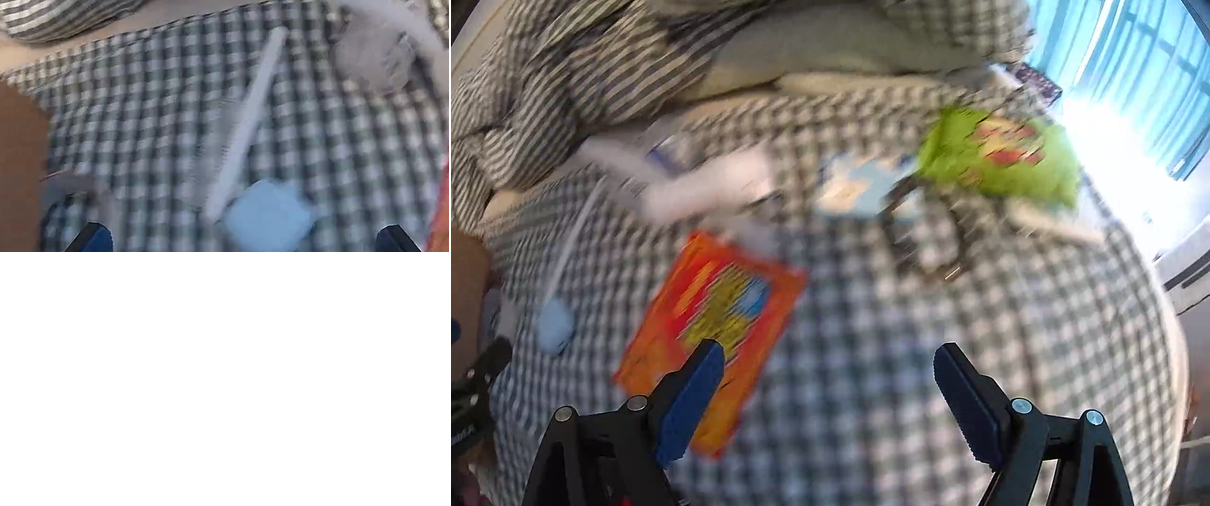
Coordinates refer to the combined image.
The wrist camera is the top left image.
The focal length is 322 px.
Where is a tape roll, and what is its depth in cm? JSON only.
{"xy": [75, 195], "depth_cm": 22.7}
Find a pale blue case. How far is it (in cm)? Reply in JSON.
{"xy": [269, 228], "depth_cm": 18.4}
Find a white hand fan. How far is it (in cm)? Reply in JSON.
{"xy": [405, 40], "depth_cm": 19.9}
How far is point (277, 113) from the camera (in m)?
0.239
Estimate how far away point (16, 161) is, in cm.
17.8
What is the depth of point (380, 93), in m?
0.235
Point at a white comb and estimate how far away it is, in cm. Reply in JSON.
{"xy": [249, 112], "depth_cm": 24.1}
